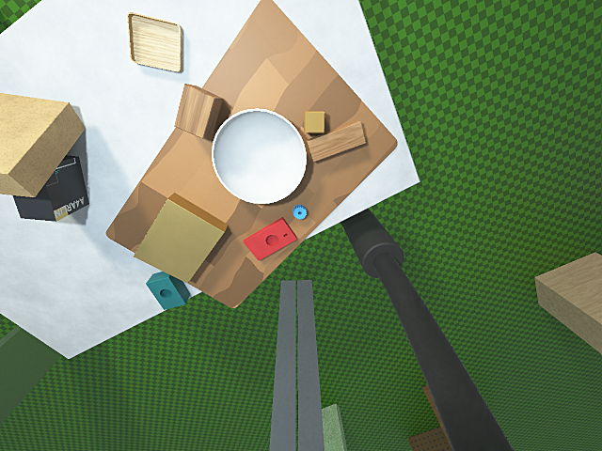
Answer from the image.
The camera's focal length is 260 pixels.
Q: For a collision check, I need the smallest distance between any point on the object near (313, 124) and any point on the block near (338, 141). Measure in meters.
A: 0.005
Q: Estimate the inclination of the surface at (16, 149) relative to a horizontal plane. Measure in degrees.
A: 58
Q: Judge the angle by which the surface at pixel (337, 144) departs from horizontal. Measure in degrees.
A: 0
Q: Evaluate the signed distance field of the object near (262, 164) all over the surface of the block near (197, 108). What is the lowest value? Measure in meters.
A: 0.011
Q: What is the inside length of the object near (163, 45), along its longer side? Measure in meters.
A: 0.066
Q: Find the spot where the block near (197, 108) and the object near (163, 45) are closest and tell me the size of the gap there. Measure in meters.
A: 0.028
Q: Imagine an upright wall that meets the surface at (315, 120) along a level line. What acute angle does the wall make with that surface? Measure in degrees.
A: 90
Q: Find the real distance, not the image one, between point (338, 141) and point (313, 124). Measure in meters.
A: 0.052
